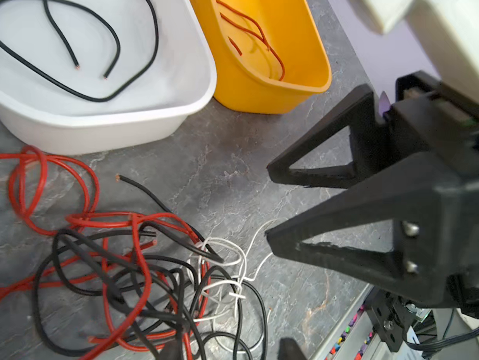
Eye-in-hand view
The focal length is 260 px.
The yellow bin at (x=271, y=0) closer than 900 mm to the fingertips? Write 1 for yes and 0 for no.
1

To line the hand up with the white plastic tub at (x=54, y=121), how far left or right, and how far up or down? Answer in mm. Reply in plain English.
92 mm to the left and 63 mm up to line up with the white plastic tub.

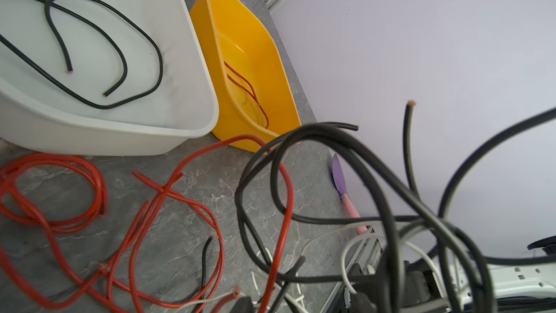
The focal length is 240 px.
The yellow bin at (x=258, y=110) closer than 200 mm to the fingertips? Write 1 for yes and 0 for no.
0

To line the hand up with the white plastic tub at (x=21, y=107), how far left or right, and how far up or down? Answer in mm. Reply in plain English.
141 mm to the left and 60 mm up to line up with the white plastic tub.

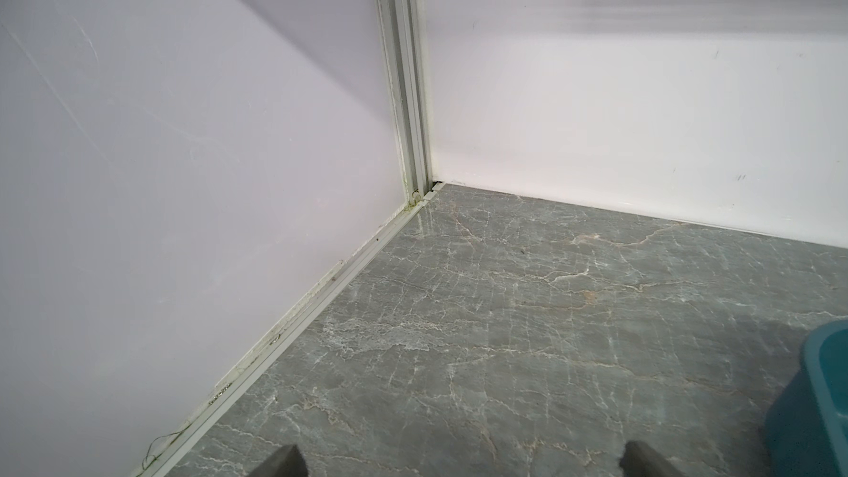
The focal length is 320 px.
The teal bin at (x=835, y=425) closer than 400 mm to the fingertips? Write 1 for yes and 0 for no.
1

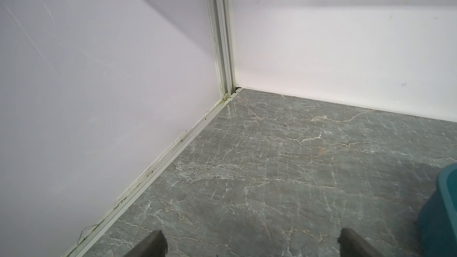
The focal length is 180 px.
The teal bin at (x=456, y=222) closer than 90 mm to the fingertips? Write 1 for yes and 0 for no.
0

